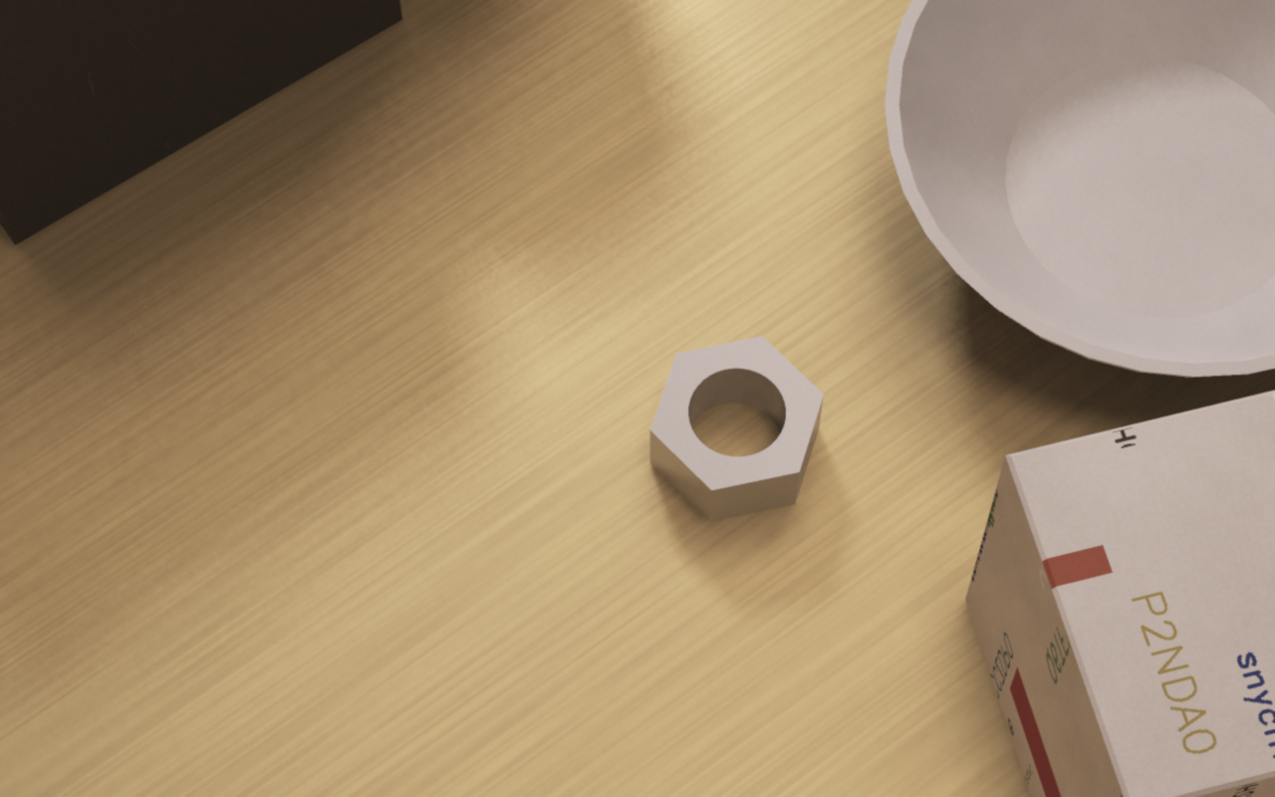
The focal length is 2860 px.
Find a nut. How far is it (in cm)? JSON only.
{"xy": [744, 384], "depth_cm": 60.4}
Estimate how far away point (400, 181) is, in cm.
63.7
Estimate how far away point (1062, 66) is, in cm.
64.3
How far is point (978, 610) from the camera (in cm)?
58.2
